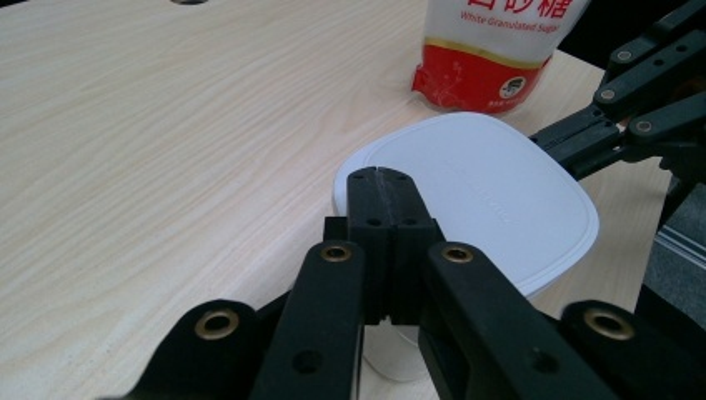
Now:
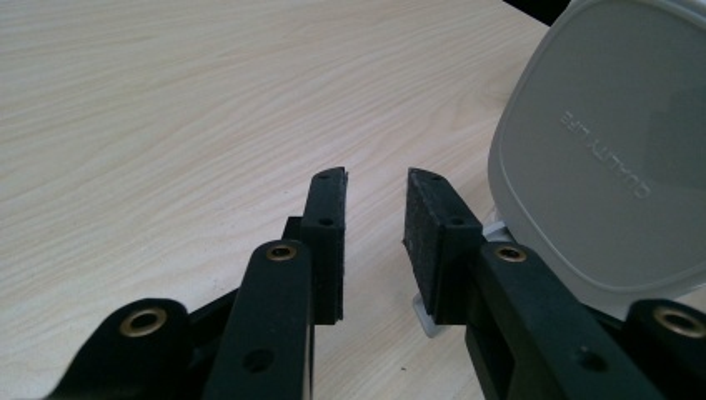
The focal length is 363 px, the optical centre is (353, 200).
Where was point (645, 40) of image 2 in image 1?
moved
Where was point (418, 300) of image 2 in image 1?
hidden
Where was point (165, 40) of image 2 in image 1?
[16, 81]
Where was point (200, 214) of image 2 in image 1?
[57, 279]
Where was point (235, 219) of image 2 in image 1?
[99, 277]
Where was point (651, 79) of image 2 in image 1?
moved
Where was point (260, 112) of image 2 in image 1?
[130, 148]
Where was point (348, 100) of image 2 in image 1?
[231, 118]
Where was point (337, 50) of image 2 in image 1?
[219, 63]
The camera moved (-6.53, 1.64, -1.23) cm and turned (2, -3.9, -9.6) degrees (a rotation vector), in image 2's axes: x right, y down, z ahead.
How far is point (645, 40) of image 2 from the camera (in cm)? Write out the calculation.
Same point in image 1: it moved, so can't triangulate
Estimated depth ≈ 8.4 cm
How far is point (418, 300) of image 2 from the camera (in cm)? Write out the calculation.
Same point in image 1: hidden, so can't triangulate
Estimated depth ≈ 21.4 cm
